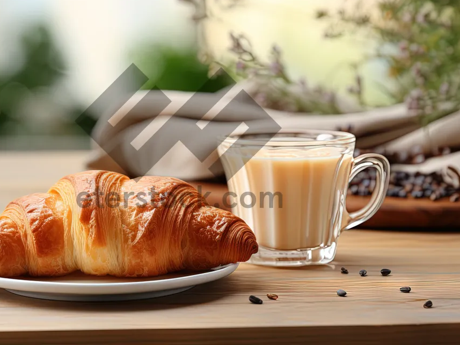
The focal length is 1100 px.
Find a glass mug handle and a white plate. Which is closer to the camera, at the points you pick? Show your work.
Glass mug handle: at (378, 189), depth ~ 65.6 cm
White plate: at (105, 284), depth ~ 54.3 cm
Compare the depths: 54.3 < 65.6
Closer: white plate
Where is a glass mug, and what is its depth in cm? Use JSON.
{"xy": [297, 192], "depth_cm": 63.1}
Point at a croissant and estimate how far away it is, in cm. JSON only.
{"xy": [104, 232], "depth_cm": 57.7}
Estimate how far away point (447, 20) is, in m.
0.819
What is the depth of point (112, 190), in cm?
59.5
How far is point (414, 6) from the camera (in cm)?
81.6
